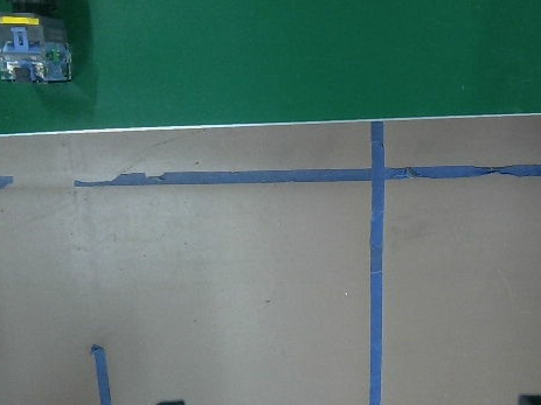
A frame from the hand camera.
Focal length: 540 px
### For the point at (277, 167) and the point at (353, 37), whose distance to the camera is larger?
point at (277, 167)

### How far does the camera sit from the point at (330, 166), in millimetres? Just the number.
436

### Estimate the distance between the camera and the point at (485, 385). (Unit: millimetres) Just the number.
465

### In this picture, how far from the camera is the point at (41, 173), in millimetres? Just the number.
461

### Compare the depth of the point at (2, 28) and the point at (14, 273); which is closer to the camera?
point at (2, 28)

